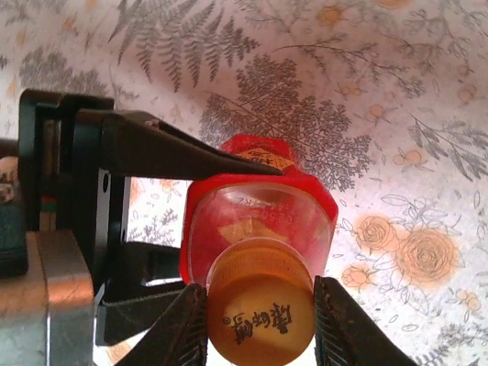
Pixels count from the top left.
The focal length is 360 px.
1. what in-plane offset gets the end effector aligned with the orange cap seen at (260, 318) in the wrist cam view
[centimetres]
Right by 0.0 cm; down by 0.2 cm.
